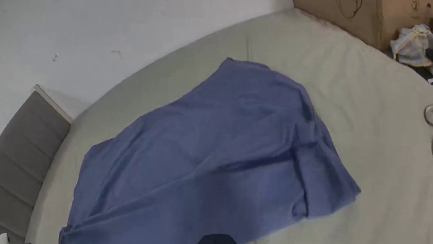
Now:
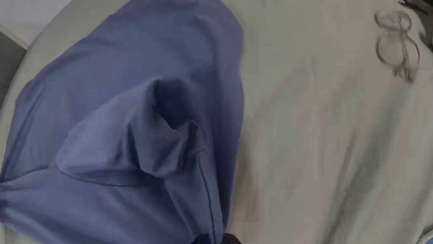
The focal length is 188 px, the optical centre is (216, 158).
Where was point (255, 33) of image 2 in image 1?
[358, 163]
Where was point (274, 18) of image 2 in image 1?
[366, 144]
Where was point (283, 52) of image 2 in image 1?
[382, 180]
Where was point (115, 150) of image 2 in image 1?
out of view
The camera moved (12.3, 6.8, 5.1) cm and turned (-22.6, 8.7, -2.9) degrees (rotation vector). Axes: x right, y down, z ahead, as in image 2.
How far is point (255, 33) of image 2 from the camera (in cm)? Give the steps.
Same point in image 1: (358, 163)
Lens distortion: too large to triangulate
Depth by eye ≈ 17.9 cm
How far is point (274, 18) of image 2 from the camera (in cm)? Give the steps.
Same point in image 1: (366, 144)
Lens distortion: too large to triangulate
Depth by eye ≈ 18.0 cm
